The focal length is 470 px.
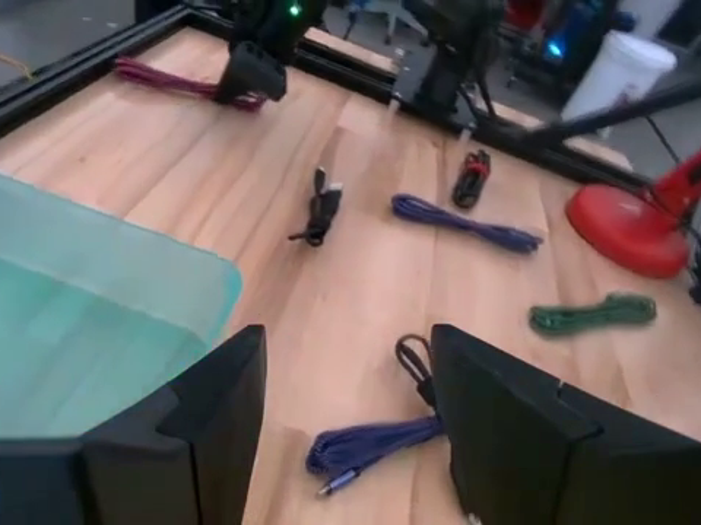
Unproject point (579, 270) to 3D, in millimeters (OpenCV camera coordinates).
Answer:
(249, 9, 540)

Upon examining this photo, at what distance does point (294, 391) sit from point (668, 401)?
34.0 cm

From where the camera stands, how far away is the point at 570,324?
1.479 feet

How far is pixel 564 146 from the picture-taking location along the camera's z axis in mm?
729

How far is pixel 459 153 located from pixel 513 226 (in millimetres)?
141

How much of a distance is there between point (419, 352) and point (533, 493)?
305 millimetres

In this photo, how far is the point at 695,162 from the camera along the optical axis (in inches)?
22.23

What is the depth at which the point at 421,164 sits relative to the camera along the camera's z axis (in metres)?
0.59

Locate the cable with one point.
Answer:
(167, 76)

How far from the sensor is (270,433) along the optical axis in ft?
0.92

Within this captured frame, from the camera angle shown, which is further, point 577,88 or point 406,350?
point 577,88

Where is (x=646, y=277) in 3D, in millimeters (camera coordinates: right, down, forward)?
(344, 18, 581)

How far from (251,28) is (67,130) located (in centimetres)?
19.9

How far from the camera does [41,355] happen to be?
26.1cm

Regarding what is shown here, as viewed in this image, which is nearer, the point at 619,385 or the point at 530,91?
the point at 619,385

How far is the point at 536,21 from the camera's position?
4.17 metres

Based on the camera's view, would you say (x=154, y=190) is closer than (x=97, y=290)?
No

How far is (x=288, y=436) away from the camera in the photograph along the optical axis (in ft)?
0.93
